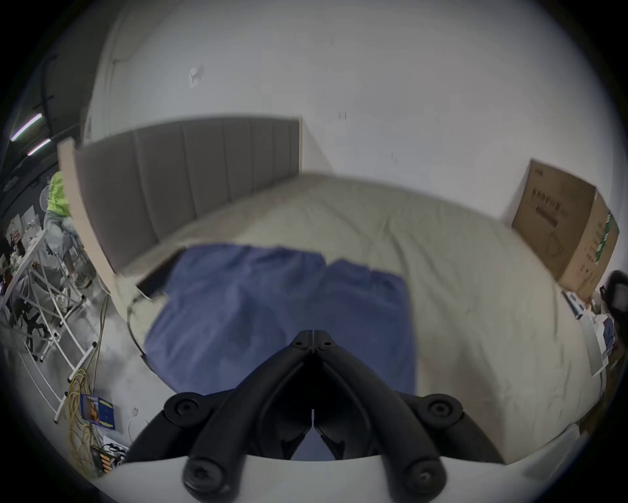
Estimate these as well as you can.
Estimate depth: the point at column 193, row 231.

18.2 inches

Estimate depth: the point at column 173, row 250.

14.9 inches

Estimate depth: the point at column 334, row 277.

12.3 inches

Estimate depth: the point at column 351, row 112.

34.4 inches

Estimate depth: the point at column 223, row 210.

22.8 inches

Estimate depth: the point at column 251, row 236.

17.6 inches

